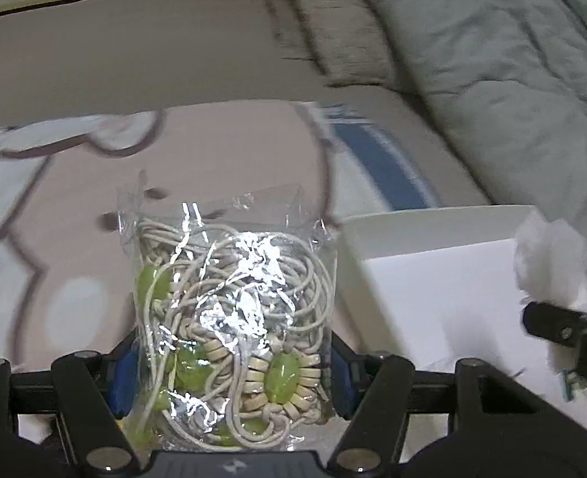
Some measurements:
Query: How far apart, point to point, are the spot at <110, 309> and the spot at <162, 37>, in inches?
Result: 20.8 inches.
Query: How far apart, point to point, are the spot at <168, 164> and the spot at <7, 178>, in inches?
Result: 6.7 inches.
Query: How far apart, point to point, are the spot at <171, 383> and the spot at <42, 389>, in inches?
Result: 1.8 inches.
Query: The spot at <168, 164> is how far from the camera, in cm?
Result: 40.2 centimeters.
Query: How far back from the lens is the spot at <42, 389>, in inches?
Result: 3.1 inches.
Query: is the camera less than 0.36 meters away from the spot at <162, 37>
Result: No.
